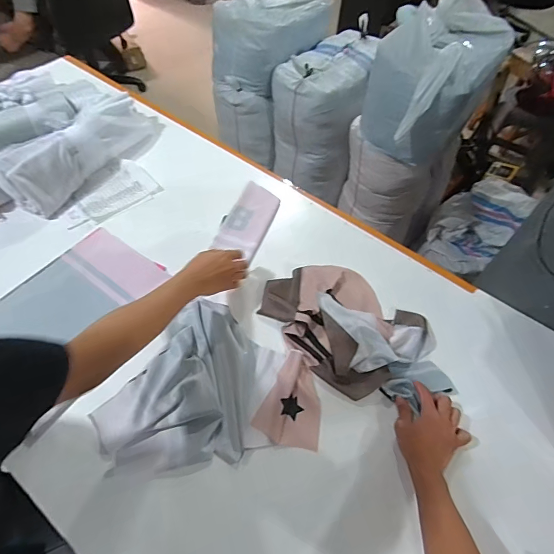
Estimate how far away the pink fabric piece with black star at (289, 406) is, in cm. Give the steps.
Edges: (289, 350), (289, 447)
Real size: about 17.1 cm
Apparent size = 447 - 350 = 97 px
Focal length: about 380 px
Depth = focal length * real size / apparent size = 380 * 17.1 / 97 = 67.0 cm
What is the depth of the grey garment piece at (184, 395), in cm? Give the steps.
Edges: (89, 414), (254, 413)
Real size: about 28.3 cm
Apparent size = sqrt((254 - 89)^2 + (414 - 413)^2) = 165 px
Depth = focal length * real size / apparent size = 380 * 28.3 / 165 = 65.2 cm
